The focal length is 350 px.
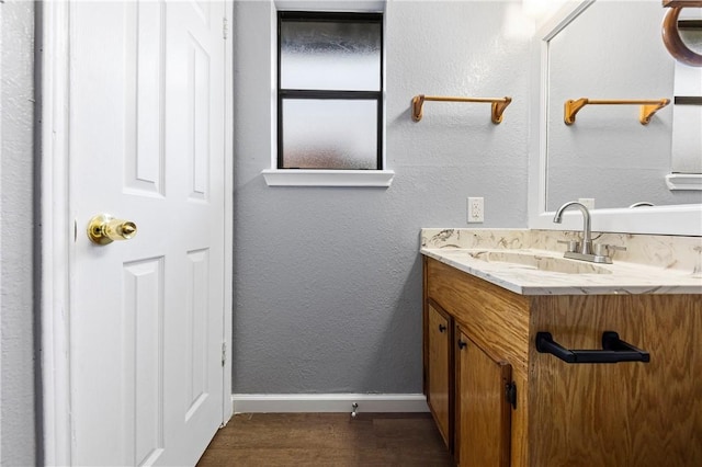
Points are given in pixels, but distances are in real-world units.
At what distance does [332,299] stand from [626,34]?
1.48 m

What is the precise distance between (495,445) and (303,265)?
105cm

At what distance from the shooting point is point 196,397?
1284mm

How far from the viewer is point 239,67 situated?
1.62m

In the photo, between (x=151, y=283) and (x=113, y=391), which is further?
(x=151, y=283)

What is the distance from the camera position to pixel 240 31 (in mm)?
1611

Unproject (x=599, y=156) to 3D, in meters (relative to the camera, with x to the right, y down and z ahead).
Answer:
(0.92, -0.29, 1.28)

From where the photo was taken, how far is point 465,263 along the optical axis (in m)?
1.07

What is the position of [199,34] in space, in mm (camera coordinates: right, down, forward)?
(-549, -719, 1252)

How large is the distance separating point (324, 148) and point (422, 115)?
0.51m

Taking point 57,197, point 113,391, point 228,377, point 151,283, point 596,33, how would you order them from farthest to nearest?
point 228,377 → point 596,33 → point 151,283 → point 113,391 → point 57,197

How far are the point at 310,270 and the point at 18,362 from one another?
1.11 metres

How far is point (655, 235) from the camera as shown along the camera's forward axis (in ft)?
3.39

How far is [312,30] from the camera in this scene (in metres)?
1.77

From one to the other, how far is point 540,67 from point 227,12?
1437 millimetres

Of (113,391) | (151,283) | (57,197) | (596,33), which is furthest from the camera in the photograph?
(596,33)

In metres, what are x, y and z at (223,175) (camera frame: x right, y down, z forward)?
(-0.56, -0.25, 1.51)

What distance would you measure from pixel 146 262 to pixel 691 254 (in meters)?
1.46

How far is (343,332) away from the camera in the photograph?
1.65 m

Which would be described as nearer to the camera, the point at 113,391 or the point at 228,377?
the point at 113,391

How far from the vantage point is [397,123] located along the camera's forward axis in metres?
1.64

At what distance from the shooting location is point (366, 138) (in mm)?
1789
